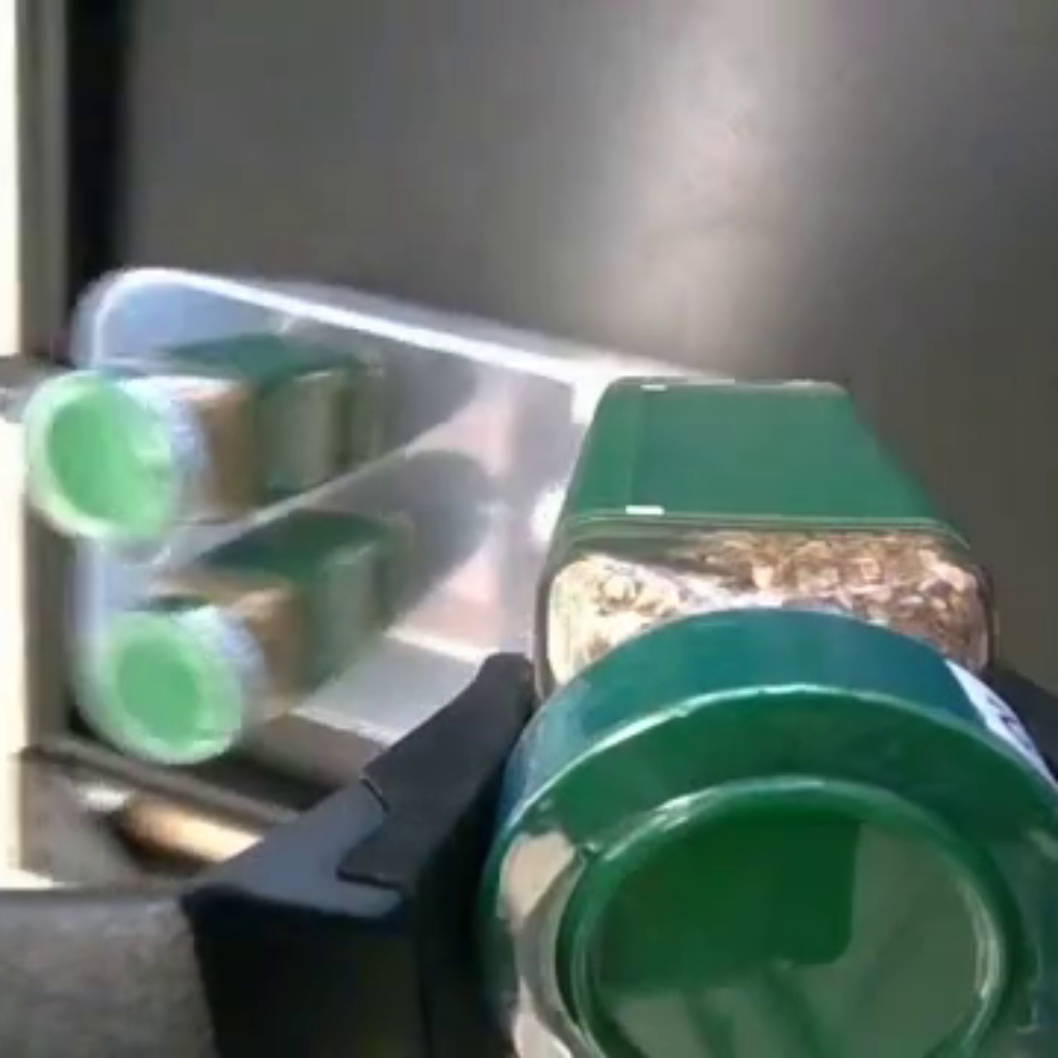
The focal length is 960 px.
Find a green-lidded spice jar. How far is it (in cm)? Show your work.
Position in the image: (742, 504)
Edges: (557, 534), (942, 519)
Size in the image = sqrt((942 - 557)^2 + (534 - 519)^2) = 385 px
Physical size ≈ 3.8 cm
Depth = focal length * physical size / size in the image = 960 * 3.8 / 385 = 9.5 cm
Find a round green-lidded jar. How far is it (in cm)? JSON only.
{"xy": [794, 871], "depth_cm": 6.5}
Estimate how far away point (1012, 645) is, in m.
0.324
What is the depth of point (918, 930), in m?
0.065
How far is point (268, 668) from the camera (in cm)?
26.4
